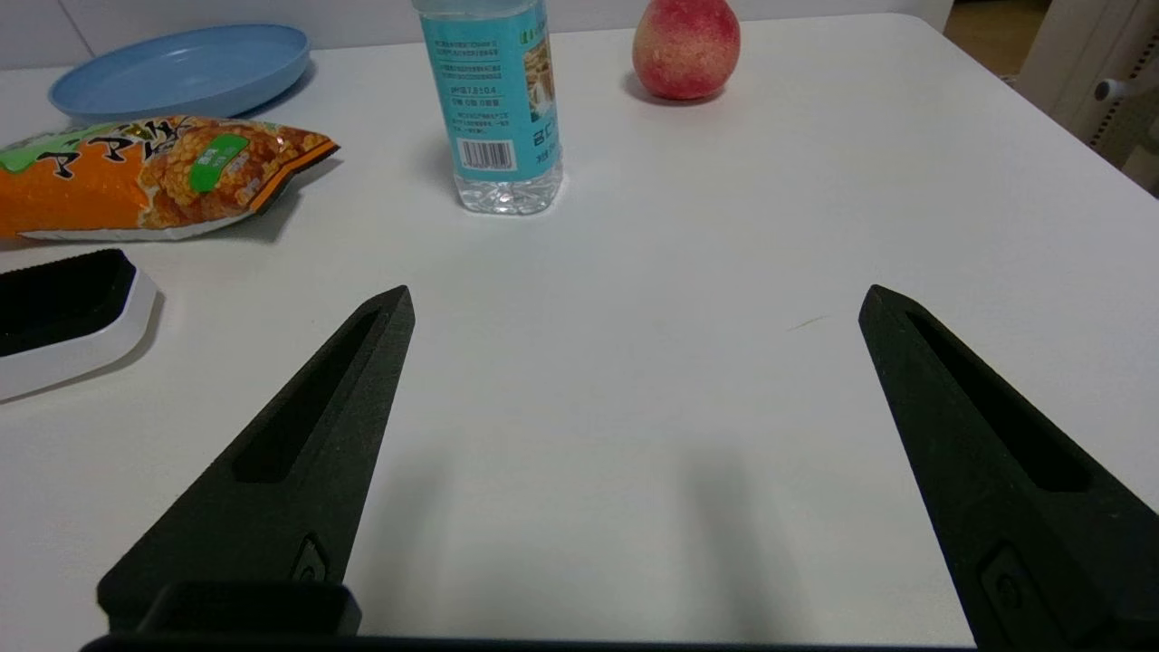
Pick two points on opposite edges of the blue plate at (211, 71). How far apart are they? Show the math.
Physical span ≈ 20.4 cm
Edges: (53, 84), (307, 65)
Apparent span = √((307 - 53)² + (84 - 65)²) = 255 px
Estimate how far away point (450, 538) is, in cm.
19.9
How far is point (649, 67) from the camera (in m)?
0.423
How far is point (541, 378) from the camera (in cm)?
24.8
